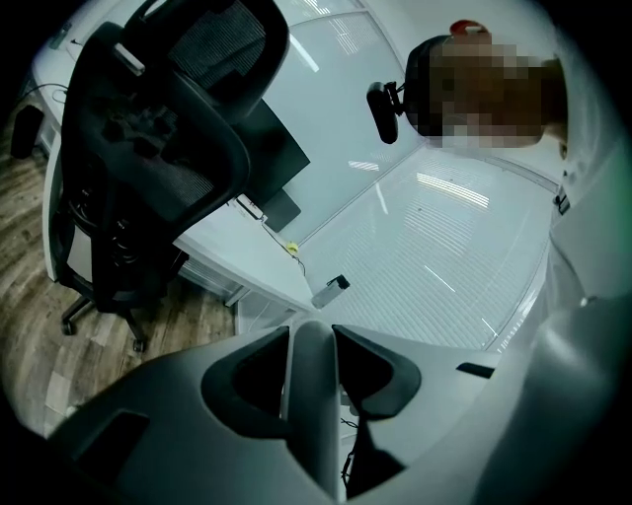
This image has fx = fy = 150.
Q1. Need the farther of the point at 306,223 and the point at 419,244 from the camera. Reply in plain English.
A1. That's the point at 306,223.

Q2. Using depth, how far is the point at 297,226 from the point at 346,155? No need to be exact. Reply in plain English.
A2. That's roughly 62 cm.

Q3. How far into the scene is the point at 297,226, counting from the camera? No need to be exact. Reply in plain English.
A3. The depth is 110 cm.

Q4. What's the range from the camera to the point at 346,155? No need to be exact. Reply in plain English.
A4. Close to 91 cm.

